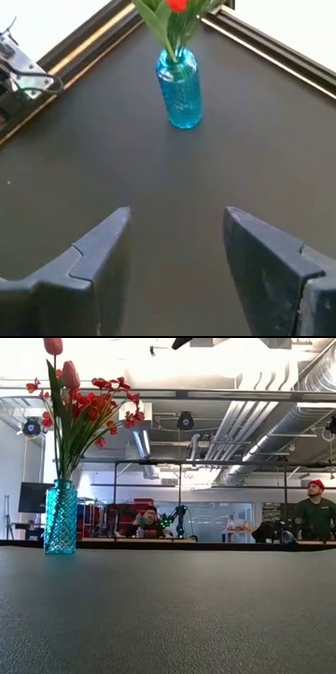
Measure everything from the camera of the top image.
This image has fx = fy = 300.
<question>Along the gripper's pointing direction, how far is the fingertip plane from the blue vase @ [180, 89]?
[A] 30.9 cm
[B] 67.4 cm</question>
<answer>A</answer>
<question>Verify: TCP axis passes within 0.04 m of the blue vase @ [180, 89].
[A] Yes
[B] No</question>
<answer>A</answer>
